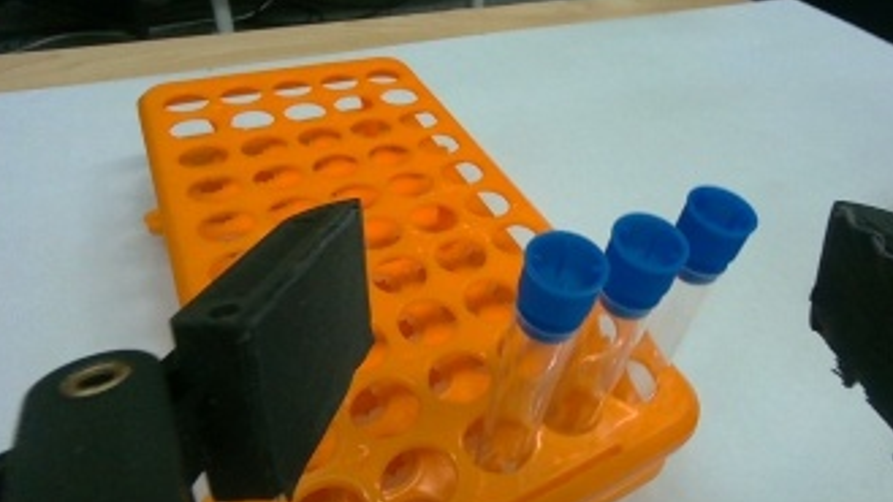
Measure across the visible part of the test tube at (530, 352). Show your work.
Real span: about 1.5 cm
Endpoints: (499, 343), (564, 362)
Apparent span = sqrt((564 - 499)^2 + (362 - 343)^2) = 68 px
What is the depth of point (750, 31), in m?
0.567
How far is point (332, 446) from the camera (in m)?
0.149
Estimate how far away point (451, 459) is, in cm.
15.0
